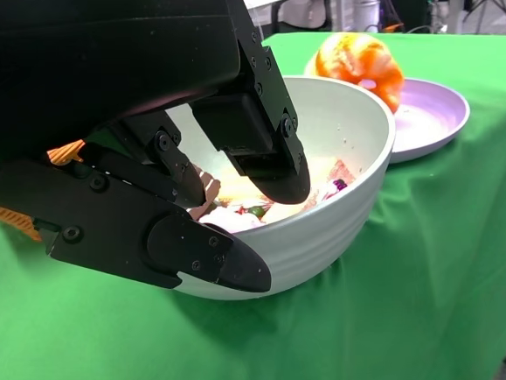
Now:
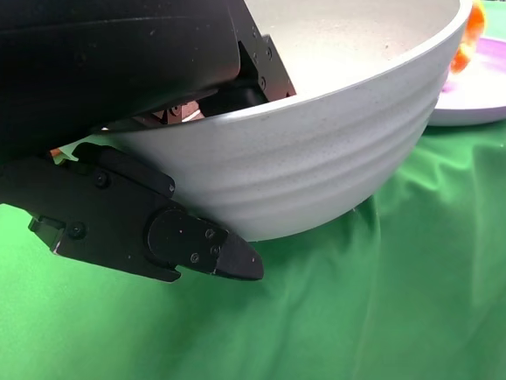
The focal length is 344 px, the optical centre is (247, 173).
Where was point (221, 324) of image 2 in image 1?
[232, 360]
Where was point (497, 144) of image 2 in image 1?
[428, 174]
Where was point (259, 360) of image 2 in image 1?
out of view
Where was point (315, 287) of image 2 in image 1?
[300, 318]
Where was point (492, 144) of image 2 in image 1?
[423, 175]
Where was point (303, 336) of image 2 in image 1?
[296, 358]
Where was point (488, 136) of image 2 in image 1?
[420, 168]
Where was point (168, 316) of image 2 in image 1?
[190, 361]
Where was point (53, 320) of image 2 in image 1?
out of view
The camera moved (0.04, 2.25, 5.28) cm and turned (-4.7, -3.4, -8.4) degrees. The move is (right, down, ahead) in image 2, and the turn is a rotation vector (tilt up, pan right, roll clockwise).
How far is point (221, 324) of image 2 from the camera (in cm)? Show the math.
Same point in image 1: (232, 360)
Lens distortion: small
Without the rotation = (232, 360) rotated by (4.7, 3.4, 8.4) degrees = (229, 322)
Disparity in x = 229 - 221 = 8 px, too small to triangulate
Depth: about 15.3 cm
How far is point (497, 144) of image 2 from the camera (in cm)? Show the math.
Same point in image 1: (428, 174)
Lens distortion: too large to triangulate
Depth: about 24.3 cm
